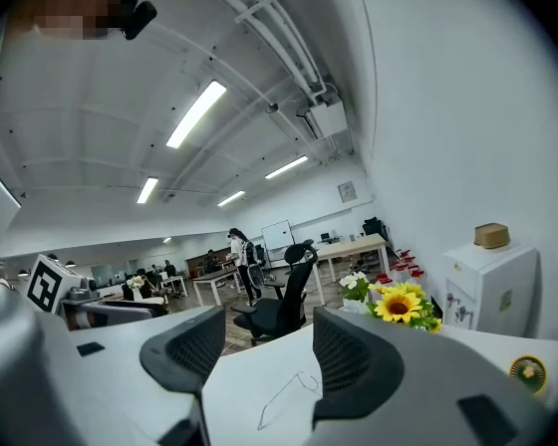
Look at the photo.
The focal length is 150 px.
From this vantage point, how far off is the spot at x=280, y=200 (m)? A rough figure will do.
5.7 meters
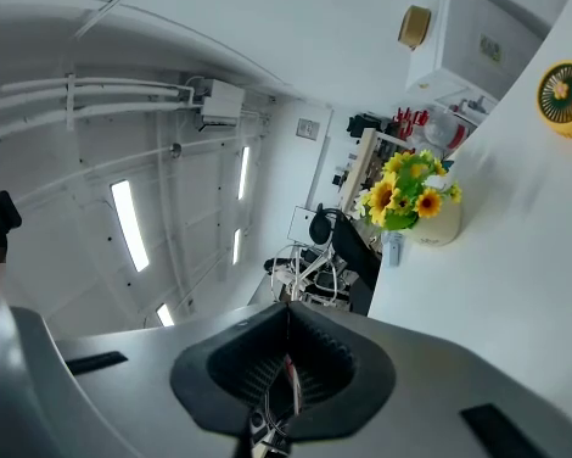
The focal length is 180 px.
From this vantage point, how far off is the spot at x=240, y=54 (m)? A rough figure will do.
1.4 meters
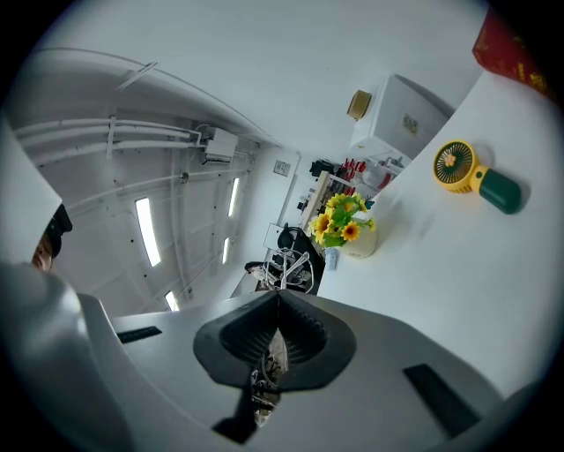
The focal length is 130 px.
From this vantage point, how far off is the spot at x=293, y=210 (m)? A rough figure will do.
5.3 meters
